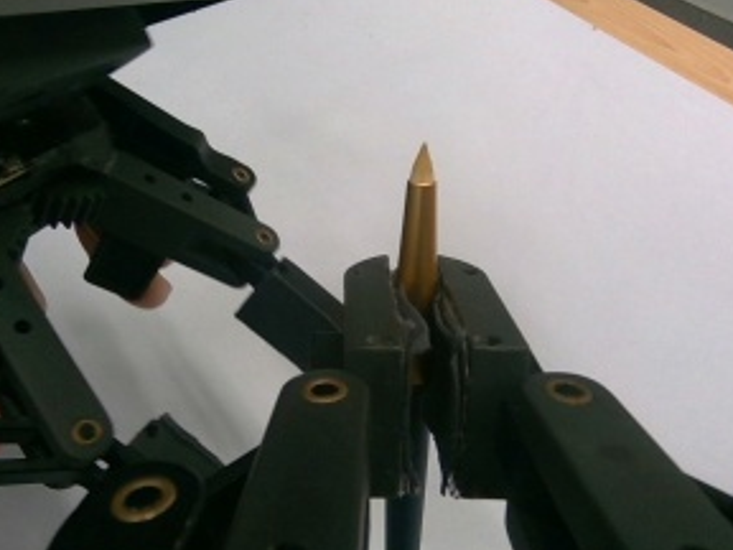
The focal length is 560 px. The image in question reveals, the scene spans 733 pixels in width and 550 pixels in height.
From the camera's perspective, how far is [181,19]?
431 millimetres

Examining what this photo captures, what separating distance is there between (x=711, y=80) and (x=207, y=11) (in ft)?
1.31

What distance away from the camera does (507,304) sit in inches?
11.00

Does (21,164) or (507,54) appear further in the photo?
(507,54)

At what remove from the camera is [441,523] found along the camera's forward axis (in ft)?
0.71

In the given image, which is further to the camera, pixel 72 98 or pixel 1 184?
pixel 72 98

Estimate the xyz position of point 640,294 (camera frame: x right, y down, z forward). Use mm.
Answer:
(140, 10, 285)

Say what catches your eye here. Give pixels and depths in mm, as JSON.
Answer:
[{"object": "pen", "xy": [418, 222], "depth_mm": 97}]

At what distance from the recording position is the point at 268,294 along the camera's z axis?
0.15 meters

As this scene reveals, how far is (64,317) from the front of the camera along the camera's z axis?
270mm

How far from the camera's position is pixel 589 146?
13.82 inches

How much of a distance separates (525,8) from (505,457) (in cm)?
45.8

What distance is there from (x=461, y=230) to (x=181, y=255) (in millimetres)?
190

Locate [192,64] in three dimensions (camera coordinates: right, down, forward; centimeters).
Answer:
(-12.5, -15.0, 39.5)

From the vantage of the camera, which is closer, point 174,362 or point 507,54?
point 174,362

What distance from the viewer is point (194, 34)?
0.42 m

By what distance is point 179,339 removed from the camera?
26.3 centimetres

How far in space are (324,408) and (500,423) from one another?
2.6 cm
